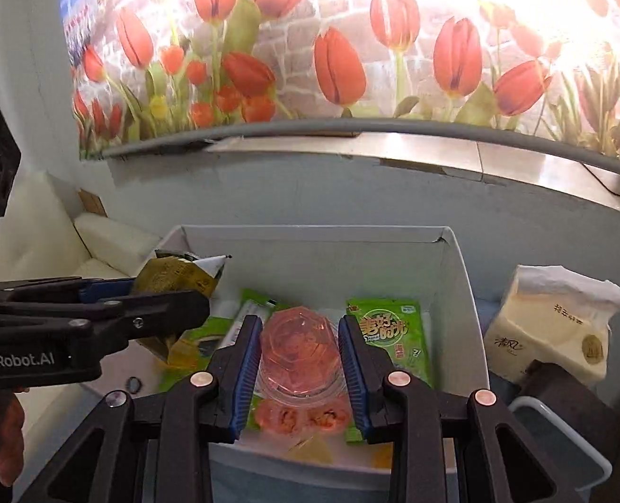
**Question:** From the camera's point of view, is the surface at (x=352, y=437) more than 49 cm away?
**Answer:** no

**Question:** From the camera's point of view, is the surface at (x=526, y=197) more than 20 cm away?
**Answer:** yes

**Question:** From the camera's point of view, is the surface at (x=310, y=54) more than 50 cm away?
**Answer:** no

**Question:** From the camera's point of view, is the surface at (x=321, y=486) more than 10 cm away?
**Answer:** yes

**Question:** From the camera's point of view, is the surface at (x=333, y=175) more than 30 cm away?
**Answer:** yes

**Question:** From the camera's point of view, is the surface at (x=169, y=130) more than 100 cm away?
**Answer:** no

